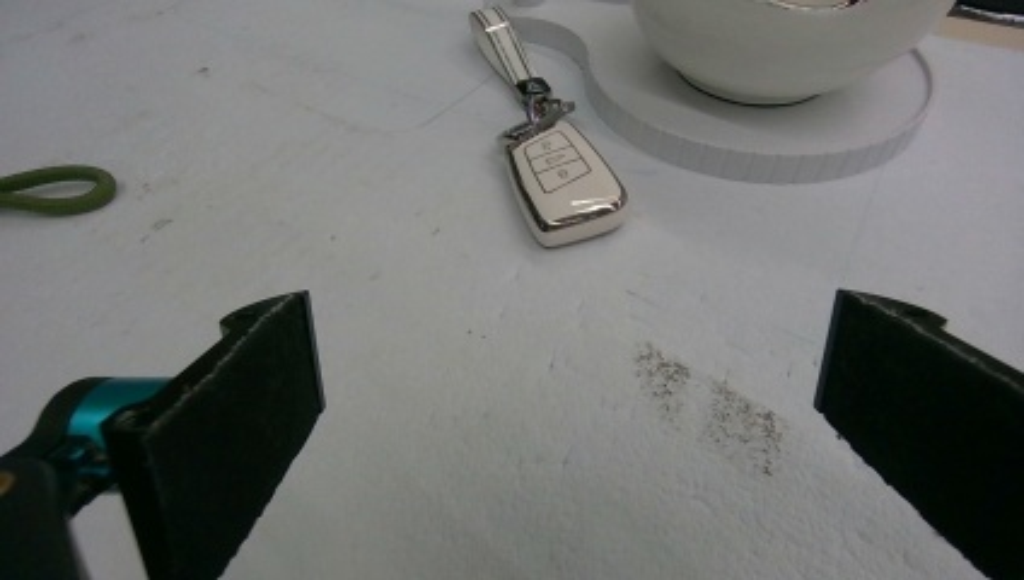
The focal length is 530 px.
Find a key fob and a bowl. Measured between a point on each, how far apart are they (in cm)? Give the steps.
Key fob: at (571, 194), depth ≈ 20.9 cm
Bowl: at (761, 51), depth ≈ 20.6 cm
Difference across the image ≈ 9.4 cm
Depth difference = 20.9 - 20.6 = 0.3 cm
Straight-line distance = sqrt(difference across the image^2 + depth difference^2) = sqrt(9.4^2 + 0.3^2) = 9.4 cm
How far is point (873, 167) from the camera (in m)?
0.23
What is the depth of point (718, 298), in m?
0.19
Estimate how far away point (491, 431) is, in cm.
16.4
